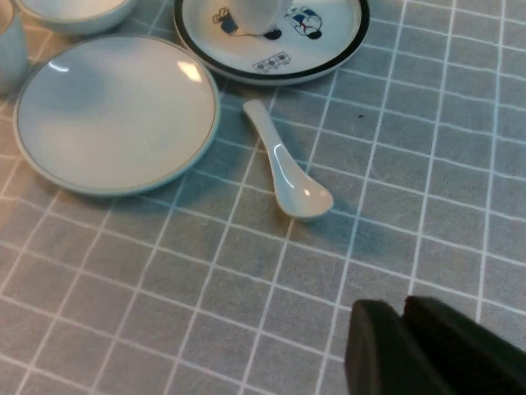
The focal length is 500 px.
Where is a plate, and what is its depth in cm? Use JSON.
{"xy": [116, 114], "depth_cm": 45.6}
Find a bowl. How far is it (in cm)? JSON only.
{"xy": [73, 17], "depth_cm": 52.3}
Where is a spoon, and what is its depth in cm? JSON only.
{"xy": [304, 198], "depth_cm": 40.0}
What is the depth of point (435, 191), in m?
0.415
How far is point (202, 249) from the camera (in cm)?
39.4
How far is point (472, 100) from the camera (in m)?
0.462
